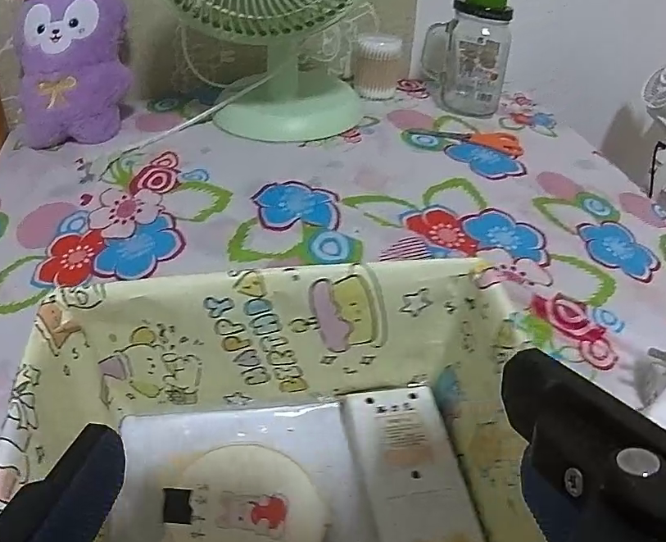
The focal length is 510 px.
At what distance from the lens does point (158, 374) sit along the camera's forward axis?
0.223 metres

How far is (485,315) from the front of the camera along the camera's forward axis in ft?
0.683

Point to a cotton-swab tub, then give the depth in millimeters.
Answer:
(380, 66), 583 millimeters

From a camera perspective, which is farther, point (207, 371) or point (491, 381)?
point (207, 371)

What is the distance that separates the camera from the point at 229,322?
0.210m

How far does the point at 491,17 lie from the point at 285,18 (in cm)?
25.1

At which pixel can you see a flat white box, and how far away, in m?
[224, 430], 0.244 m

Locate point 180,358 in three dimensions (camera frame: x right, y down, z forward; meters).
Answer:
(-0.069, 0.039, 0.218)

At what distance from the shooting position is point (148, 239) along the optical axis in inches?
14.68

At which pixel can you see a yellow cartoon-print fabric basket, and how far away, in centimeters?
(282, 323), 21.7 centimeters

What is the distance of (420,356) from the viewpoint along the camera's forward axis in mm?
242

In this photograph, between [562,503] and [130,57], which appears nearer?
[562,503]

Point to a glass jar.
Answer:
[474,52]

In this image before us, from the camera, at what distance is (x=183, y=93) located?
23.72 inches

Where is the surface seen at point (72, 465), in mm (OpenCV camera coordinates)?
(-53, 39, 88)

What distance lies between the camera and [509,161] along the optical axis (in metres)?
0.502

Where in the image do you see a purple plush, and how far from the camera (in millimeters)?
(69, 52), 440 millimeters

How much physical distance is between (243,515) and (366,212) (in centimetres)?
25.8

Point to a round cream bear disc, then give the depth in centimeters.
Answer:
(249, 516), 20.3 centimeters

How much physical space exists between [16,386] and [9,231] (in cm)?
29.5

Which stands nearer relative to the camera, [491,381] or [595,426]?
[595,426]

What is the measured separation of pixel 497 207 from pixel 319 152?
0.592 ft

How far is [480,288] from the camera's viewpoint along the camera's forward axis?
0.213 meters
